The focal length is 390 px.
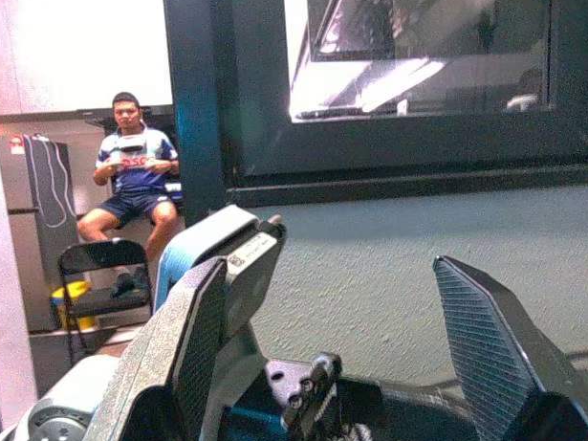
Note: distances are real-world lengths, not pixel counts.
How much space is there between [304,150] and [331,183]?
0.166ft

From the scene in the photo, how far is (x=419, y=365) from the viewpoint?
469 mm

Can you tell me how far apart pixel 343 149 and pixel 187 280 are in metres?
0.397

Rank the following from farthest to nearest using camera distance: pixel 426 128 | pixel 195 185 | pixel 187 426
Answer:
pixel 426 128, pixel 195 185, pixel 187 426

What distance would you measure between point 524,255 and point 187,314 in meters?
0.501

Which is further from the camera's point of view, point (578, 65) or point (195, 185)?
point (578, 65)

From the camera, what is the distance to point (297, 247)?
0.452 metres

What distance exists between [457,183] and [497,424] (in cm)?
42.4

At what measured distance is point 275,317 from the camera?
461 millimetres

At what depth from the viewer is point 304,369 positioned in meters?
0.155

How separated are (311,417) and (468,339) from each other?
7.4 cm

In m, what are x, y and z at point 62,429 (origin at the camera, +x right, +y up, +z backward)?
(-0.132, -0.119, -0.216)

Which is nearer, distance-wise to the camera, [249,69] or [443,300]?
[443,300]

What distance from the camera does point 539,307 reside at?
47.4cm

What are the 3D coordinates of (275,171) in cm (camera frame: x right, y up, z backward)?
(-2.1, 5.8, -45.1)

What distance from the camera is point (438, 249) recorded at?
469 millimetres

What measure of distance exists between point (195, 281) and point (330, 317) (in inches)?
15.53

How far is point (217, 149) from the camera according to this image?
40.8 centimetres

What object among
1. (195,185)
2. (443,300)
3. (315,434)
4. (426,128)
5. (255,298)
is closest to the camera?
(443,300)

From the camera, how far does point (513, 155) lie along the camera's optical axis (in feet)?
1.610

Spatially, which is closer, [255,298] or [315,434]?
[315,434]

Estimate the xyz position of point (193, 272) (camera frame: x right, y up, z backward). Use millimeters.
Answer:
(-27, -14, -101)

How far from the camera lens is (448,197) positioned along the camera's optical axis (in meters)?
0.468
